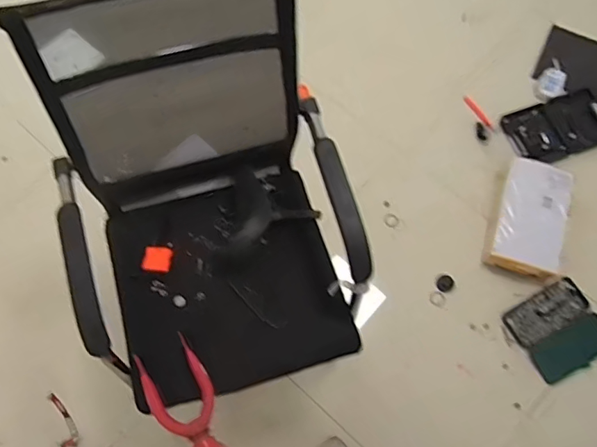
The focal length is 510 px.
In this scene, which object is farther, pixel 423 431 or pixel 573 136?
pixel 573 136

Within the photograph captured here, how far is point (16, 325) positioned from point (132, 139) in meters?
0.755

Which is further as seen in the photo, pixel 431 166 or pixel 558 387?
pixel 431 166

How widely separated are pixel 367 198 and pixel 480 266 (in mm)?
399

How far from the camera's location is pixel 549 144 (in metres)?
1.757

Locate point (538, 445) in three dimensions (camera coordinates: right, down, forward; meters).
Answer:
(0.651, 0.610, 1.413)

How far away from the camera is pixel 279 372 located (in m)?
1.024

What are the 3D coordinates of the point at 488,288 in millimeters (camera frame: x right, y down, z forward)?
(563, 197, 1558)

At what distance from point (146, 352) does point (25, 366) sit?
0.590 metres

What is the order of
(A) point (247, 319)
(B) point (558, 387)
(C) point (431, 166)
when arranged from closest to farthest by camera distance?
(A) point (247, 319) → (B) point (558, 387) → (C) point (431, 166)

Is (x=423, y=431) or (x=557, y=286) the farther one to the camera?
(x=557, y=286)

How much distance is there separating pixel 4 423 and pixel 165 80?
3.861ft

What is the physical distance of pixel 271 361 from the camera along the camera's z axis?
3.365 feet

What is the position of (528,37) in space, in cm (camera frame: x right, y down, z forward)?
(78.4, -63.8, 186.7)

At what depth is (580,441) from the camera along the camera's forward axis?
141.3 cm

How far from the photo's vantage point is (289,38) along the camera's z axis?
34.76 inches

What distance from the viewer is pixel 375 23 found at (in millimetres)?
1848

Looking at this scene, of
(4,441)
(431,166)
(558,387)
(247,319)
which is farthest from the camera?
(431,166)

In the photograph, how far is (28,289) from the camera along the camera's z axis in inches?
55.60

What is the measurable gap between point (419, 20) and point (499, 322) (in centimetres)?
109.8

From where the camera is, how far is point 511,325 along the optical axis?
152.8cm

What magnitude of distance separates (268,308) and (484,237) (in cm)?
82.0

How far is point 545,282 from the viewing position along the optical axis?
158.7 cm
